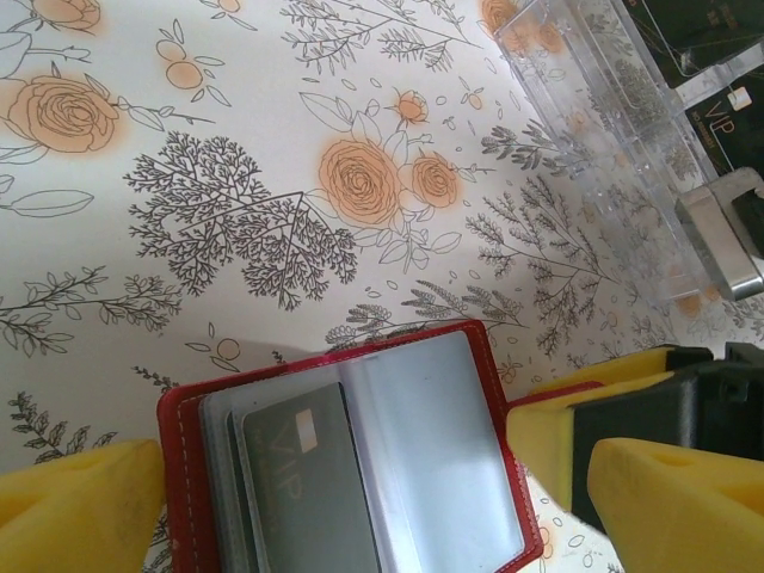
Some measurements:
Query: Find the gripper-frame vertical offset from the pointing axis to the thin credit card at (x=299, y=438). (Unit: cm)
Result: 3.5cm down.
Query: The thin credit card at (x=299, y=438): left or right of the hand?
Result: Left.
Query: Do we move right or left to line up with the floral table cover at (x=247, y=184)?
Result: Left.
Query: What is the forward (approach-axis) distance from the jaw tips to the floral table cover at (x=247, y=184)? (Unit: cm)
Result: ~10.3cm.
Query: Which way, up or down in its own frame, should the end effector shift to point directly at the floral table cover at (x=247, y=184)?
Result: Up.
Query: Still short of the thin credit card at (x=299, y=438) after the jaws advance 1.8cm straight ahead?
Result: Yep.
